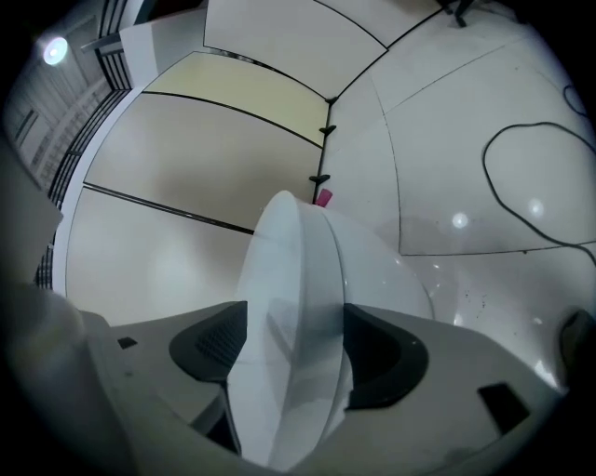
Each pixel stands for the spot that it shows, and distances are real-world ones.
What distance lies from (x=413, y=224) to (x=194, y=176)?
113.1 cm

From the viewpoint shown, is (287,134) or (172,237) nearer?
(172,237)

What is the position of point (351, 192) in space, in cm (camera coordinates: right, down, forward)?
(33.4, -25.2, 76.3)

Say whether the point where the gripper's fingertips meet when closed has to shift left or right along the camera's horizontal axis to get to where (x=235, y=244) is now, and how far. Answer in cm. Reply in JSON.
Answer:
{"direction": "left", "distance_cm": 34.5}

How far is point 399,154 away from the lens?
508 millimetres

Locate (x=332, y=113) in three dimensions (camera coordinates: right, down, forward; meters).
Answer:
(0.404, -1.271, 1.157)

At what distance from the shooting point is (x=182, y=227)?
0.68m

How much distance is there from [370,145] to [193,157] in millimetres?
1078

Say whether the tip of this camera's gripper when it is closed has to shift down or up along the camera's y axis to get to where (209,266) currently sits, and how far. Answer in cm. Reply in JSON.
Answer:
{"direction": "down", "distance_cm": 12.0}

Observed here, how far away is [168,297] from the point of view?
1.975 ft

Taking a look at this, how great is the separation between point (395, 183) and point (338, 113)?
1080 millimetres

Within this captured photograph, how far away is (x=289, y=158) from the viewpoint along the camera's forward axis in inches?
39.18

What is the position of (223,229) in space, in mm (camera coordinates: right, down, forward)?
(-414, -42, 783)

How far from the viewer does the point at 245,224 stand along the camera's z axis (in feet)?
2.76

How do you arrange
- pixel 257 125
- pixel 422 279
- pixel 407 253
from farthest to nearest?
1. pixel 257 125
2. pixel 407 253
3. pixel 422 279

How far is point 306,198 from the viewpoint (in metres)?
1.05

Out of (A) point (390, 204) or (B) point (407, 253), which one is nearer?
(B) point (407, 253)

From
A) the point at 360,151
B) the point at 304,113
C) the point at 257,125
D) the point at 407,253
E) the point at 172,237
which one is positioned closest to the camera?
the point at 407,253

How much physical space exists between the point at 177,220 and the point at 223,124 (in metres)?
0.74

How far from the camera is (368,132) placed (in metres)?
0.70

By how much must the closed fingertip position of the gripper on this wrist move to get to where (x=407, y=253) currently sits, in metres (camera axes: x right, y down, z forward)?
(0.421, 0.010, 0.324)

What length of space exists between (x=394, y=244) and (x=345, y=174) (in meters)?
0.57

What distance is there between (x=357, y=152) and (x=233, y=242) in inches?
37.43

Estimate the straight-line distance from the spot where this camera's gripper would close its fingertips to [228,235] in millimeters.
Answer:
785

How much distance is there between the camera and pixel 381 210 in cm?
56.9

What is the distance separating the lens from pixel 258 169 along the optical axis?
35.07 inches
